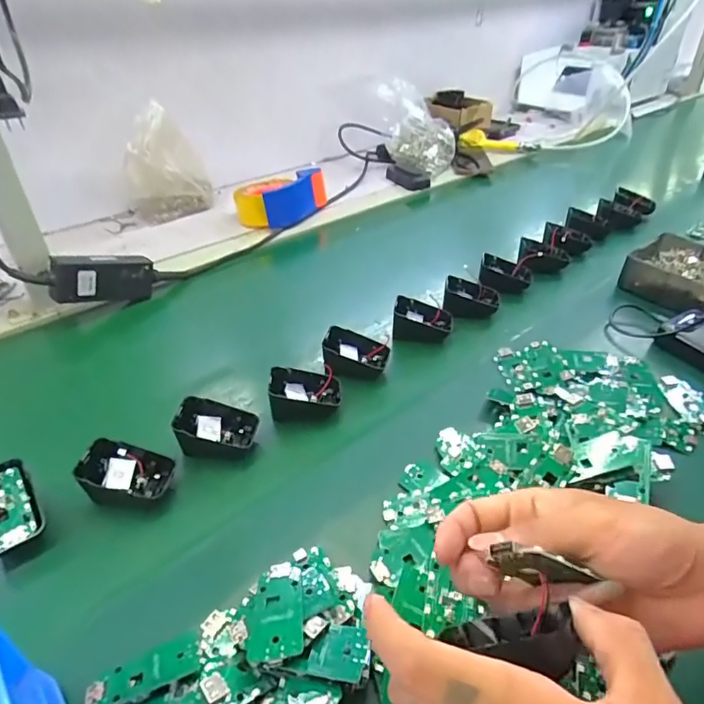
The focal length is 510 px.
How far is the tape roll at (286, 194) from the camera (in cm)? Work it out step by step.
Edge pixels: (238, 214), (325, 189)
Actual span ≈ 15.5 cm
Span in pixels = √((325 − 238)² + (214 − 189)²) = 91 px
Distance = focal length × actual span ÷ span in pixels = 510 × 15.5 ÷ 91 = 86.9 cm
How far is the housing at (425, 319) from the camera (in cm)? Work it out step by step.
Edge pixels: (393, 319), (452, 319)
Actual span ≈ 6.7 cm
Span in pixels = 452 − 393 = 59 px
Distance = focal length × actual span ÷ span in pixels = 510 × 6.7 ÷ 59 = 57.9 cm
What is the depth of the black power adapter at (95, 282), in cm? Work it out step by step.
Edge pixels: (51, 280), (154, 278)
Actual span ≈ 12.6 cm
Span in pixels = √((154 − 51)² + (280 − 278)²) = 103 px
Distance = focal length × actual span ÷ span in pixels = 510 × 12.6 ÷ 103 = 62.4 cm
